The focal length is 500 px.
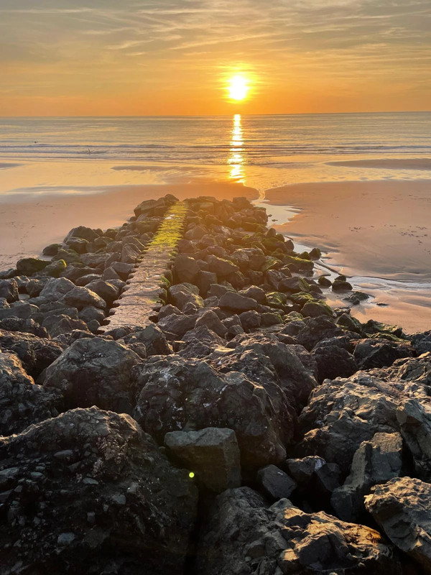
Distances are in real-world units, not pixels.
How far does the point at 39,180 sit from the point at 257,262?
21968 mm

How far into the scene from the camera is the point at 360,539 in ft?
10.8

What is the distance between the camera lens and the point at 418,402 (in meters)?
4.26

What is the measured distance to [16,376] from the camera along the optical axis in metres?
4.49

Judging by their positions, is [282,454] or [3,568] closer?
[3,568]

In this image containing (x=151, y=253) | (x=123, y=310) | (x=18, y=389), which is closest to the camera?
(x=18, y=389)

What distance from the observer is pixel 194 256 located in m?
13.9

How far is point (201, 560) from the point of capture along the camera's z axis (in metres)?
3.39

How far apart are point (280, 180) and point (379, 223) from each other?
13015mm

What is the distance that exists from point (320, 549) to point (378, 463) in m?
1.05

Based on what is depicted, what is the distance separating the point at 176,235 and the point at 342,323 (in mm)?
7857

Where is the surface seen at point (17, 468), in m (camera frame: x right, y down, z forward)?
(-1.32, 1.21, 3.35)

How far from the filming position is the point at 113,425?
3764mm

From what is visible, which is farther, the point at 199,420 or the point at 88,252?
the point at 88,252

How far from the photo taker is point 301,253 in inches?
632

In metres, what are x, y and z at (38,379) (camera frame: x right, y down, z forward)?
(-1.82, 0.95, 5.13)

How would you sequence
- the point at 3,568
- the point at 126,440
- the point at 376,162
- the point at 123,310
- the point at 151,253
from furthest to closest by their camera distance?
the point at 376,162 → the point at 151,253 → the point at 123,310 → the point at 126,440 → the point at 3,568

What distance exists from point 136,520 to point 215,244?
12.5 meters

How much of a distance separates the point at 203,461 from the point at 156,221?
1467 cm

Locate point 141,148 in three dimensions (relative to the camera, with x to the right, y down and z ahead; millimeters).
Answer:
(-8135, -15209, 54719)

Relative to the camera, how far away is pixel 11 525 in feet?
10.1

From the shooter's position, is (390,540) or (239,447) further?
(239,447)

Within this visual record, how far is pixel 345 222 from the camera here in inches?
787
